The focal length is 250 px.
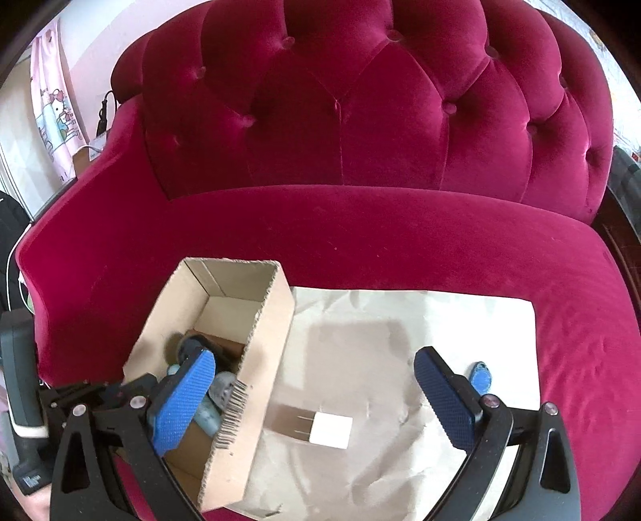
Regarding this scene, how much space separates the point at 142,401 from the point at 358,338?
0.628ft

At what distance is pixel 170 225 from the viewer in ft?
1.34

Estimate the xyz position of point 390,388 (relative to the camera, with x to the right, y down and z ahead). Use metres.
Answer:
(0.064, 0.096, 0.193)

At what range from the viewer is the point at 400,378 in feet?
0.65

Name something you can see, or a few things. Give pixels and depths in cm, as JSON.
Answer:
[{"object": "white plug", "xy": [331, 431], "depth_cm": 16.0}, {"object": "paper sheet", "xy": [401, 321], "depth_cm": 22.3}]

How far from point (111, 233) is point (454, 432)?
1.970ft

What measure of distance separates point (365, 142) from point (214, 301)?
328 mm

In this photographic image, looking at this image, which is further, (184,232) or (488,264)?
(184,232)

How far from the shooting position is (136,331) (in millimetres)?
260

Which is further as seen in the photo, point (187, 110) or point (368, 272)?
point (187, 110)

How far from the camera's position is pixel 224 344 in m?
0.22

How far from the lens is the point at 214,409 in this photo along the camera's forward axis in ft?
0.58

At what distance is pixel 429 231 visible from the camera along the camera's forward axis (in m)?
0.30

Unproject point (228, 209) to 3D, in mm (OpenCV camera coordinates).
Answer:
(-155, -120, 402)

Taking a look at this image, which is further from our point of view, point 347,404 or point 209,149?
point 209,149

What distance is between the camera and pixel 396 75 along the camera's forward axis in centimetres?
26.7

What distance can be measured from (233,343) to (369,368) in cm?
13.2

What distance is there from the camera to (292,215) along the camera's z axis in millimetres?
359
